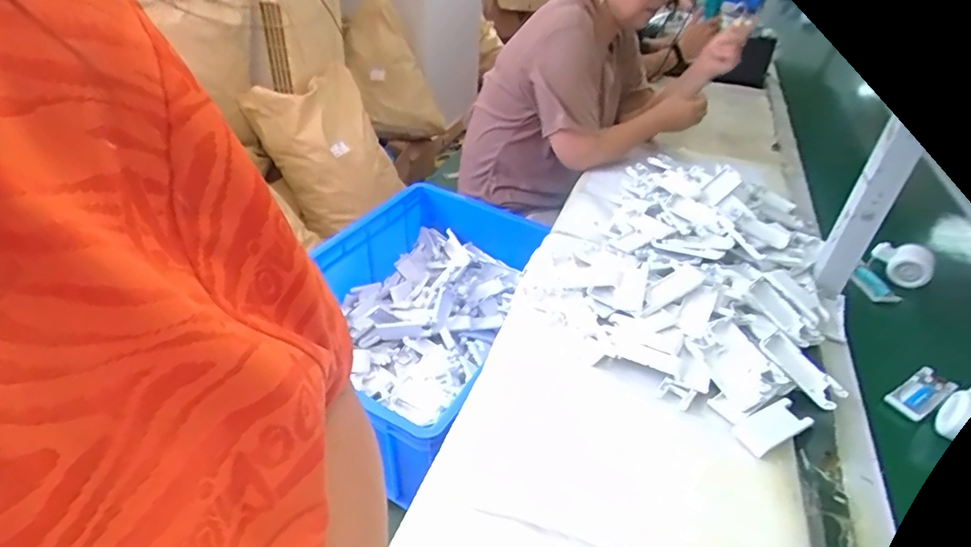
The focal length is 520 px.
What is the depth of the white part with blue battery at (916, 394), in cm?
66.8
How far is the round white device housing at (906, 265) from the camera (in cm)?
89.0
